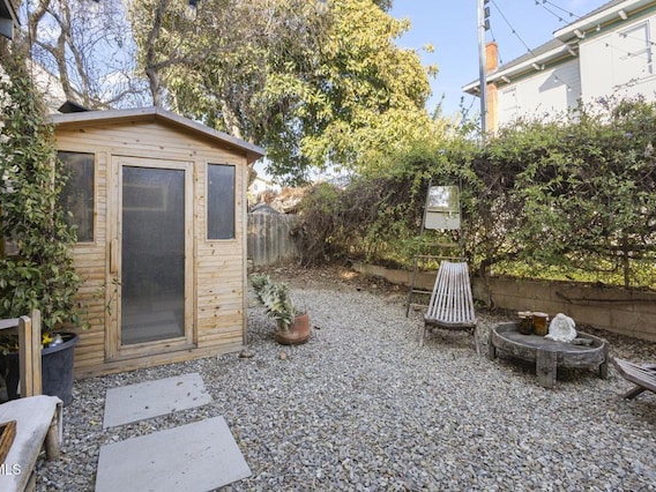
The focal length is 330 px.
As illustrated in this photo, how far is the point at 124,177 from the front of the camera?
3.15 metres

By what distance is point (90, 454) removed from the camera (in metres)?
1.98

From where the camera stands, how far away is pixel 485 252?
4590 millimetres

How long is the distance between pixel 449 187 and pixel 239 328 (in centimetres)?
322

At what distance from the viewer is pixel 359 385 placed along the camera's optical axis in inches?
110

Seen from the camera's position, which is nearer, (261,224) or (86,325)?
(86,325)

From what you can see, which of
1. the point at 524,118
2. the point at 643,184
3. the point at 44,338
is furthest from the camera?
the point at 524,118

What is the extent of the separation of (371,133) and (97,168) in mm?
6694

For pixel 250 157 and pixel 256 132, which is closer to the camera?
pixel 250 157

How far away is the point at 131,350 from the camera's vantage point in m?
3.18

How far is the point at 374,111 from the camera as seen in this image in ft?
29.3

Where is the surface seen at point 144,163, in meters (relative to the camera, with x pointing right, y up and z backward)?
(-1.74, 0.79, -3.23)

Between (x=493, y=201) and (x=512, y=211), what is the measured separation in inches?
10.2

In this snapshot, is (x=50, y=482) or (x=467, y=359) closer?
(x=50, y=482)

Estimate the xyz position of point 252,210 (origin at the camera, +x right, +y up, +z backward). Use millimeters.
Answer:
(-2212, 1038, -9847)

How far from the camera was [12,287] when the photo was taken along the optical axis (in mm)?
2508

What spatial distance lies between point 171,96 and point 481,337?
31.3 ft

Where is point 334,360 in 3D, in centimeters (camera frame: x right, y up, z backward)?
(7, -115, -330)

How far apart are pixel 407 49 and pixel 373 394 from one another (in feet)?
30.4

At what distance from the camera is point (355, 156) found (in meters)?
8.81

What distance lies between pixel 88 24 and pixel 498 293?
8845 mm

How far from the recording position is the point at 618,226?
3.18 metres

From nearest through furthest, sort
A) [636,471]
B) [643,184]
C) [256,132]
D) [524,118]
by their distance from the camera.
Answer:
1. [636,471]
2. [643,184]
3. [524,118]
4. [256,132]
